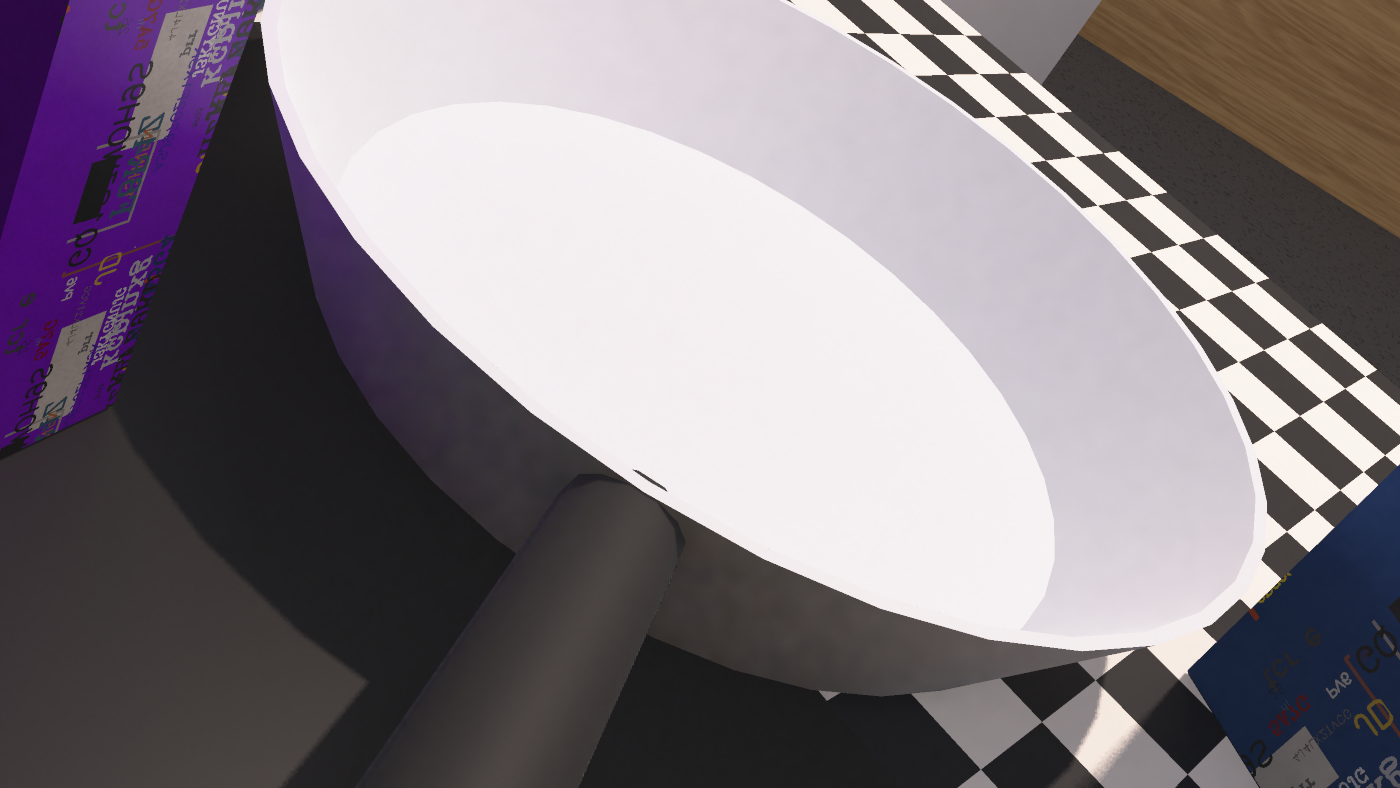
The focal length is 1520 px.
Between pixel (551,704) and pixel (1064,369), what's closest to the camera?

Pixel (551,704)

Is distance camera to the pan at (740,363) smaller than 20 centimetres?

No

What depth does the camera see pixel (159,109) at? (Unit: centimetres)

20.7 centimetres

Check the photo: how much farther is pixel (949,141) than pixel (51,12)? (Unit: centimetres)

25.0 centimetres

